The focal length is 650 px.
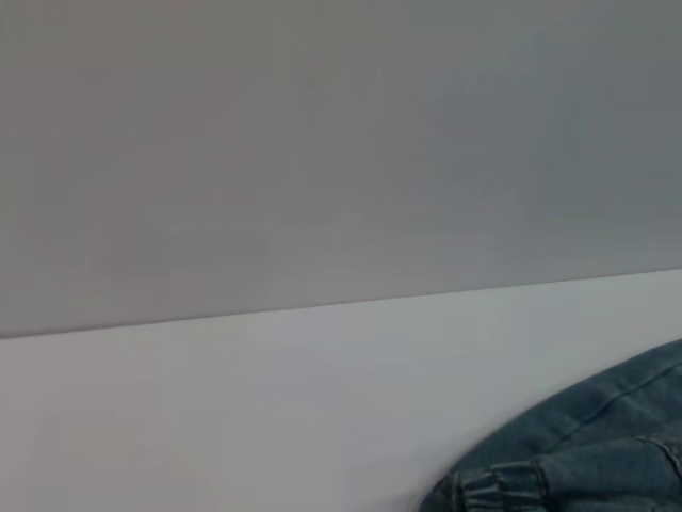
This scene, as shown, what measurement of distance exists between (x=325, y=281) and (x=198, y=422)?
12.4cm

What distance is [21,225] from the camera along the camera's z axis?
13.57 inches

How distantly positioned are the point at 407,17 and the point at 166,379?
240 mm

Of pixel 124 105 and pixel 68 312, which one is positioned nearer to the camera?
pixel 124 105

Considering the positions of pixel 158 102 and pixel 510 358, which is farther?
pixel 510 358

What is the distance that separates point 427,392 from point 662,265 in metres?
0.257

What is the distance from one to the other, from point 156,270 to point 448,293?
207mm

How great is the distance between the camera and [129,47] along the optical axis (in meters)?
0.298

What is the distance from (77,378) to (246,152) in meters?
0.163

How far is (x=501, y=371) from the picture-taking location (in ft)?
1.367

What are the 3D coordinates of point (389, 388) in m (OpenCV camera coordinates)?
(0.034, 0.079, 0.395)

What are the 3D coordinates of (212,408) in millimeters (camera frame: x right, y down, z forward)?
(-69, 84, 369)

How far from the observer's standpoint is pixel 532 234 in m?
0.455

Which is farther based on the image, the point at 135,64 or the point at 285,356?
the point at 285,356

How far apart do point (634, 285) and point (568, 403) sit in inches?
6.28

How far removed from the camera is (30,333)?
39.5 centimetres

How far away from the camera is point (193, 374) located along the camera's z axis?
1.265 ft

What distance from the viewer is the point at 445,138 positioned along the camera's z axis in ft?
1.244

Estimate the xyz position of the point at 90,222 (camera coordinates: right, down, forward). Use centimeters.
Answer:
(-13.2, -2.0, 35.3)

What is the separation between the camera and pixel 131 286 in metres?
0.390

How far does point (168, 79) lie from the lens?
0.312 m
